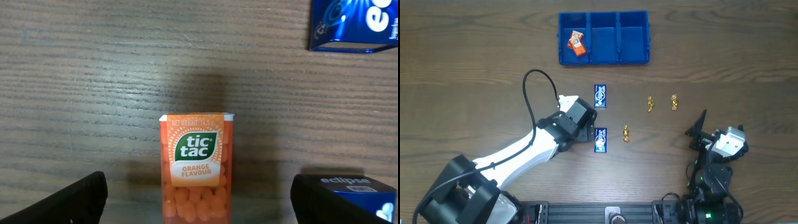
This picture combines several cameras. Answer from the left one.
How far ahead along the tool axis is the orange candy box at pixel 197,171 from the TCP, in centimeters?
0.8 centimeters

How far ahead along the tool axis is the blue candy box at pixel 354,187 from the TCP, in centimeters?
1.0 centimeters

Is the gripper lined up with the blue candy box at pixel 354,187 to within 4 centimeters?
no

